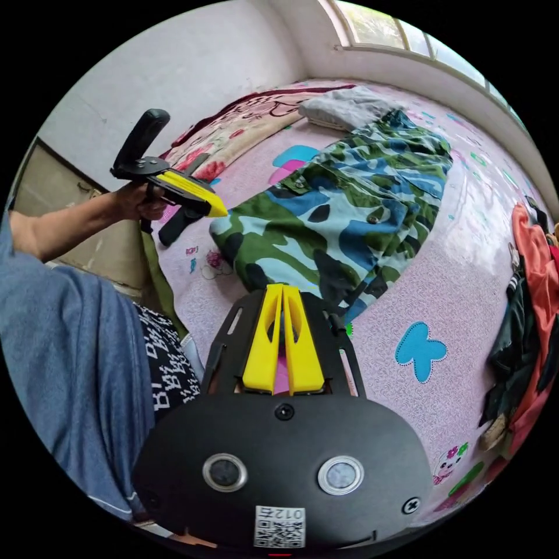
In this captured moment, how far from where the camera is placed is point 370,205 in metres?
0.289

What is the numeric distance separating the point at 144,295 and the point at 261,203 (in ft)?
7.930

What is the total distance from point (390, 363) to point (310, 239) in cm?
28.9

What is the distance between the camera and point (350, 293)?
0.285 meters

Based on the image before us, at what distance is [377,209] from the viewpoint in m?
0.279

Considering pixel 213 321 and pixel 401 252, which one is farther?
pixel 213 321

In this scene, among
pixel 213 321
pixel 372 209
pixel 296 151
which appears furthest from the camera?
pixel 296 151

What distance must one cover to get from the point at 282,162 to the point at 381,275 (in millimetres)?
479

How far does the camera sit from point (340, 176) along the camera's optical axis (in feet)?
1.096

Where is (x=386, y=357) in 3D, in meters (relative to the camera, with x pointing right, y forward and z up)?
(0.193, 0.244, -0.130)

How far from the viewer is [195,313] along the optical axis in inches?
14.90

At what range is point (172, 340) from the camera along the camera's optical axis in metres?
0.327

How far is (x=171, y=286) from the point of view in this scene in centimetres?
44.8

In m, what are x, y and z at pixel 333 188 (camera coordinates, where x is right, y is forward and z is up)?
(0.126, 0.334, 0.226)

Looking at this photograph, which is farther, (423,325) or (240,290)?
(240,290)

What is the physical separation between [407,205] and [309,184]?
23.2 centimetres

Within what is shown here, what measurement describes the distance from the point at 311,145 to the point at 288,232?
422mm

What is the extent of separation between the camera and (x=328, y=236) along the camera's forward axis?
31.0 centimetres

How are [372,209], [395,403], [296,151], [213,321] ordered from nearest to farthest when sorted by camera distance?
1. [395,403]
2. [372,209]
3. [213,321]
4. [296,151]

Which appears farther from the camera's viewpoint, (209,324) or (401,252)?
(209,324)

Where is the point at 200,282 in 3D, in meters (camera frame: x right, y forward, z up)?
(-0.207, 0.397, 0.008)

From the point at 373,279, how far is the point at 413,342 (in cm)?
14.4

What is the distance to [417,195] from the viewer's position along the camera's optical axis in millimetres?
252
